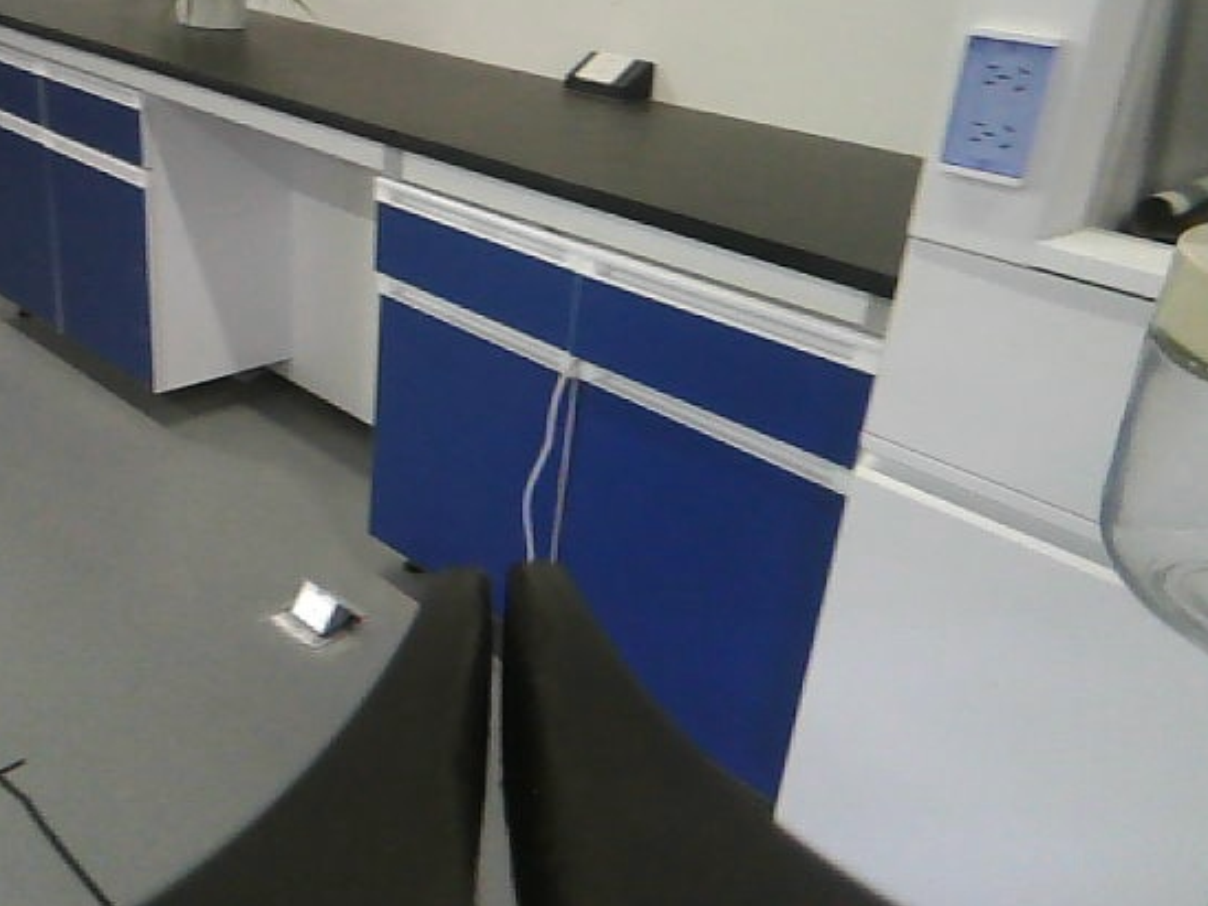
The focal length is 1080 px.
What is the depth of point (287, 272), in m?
2.394
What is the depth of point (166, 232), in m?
2.142
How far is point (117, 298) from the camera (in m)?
2.256
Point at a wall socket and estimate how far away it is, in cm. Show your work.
Pixel: (1004, 78)
Endpoints: (981, 177), (1014, 38)
Size in pixels = sqrt((1014 - 981)**2 + (177 - 38)**2) = 143 px
True size ~ 10.4 cm
Distance from the camera = focal length * true size / size in pixels = 1080 * 10.4 / 143 = 78.5 cm
